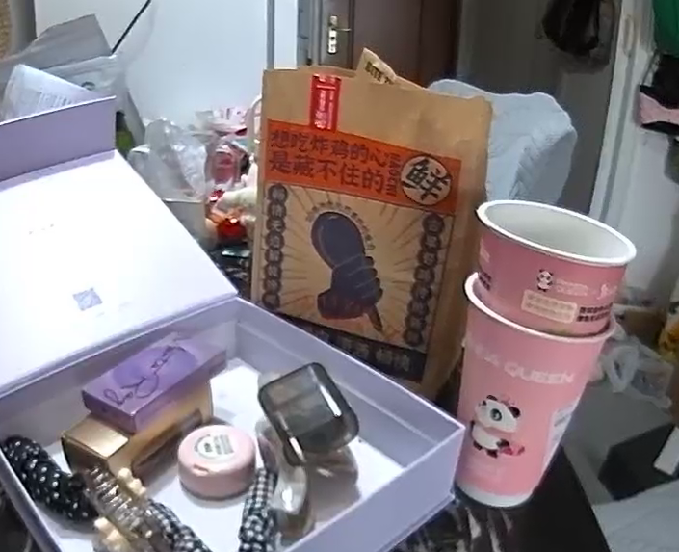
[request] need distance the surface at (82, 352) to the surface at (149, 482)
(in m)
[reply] 0.104 m
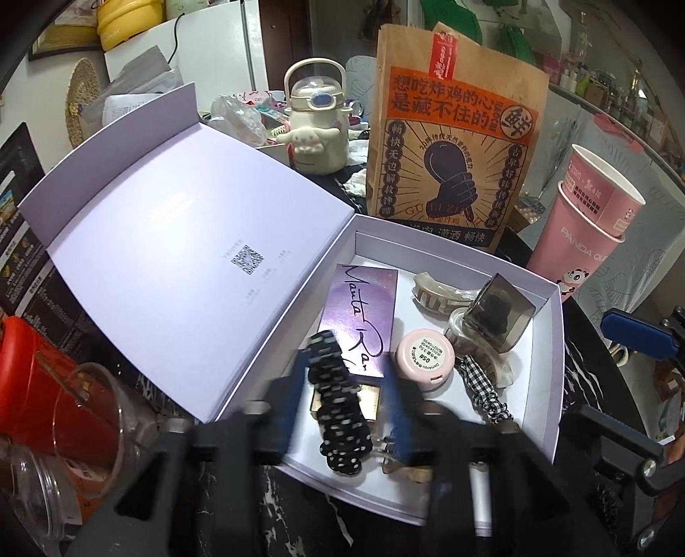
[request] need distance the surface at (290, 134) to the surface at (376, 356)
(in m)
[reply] 0.333 m
